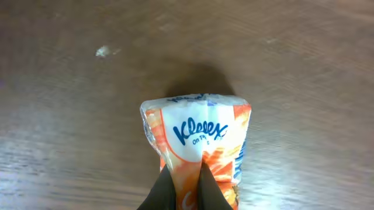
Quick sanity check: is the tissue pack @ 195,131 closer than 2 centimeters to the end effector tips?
No
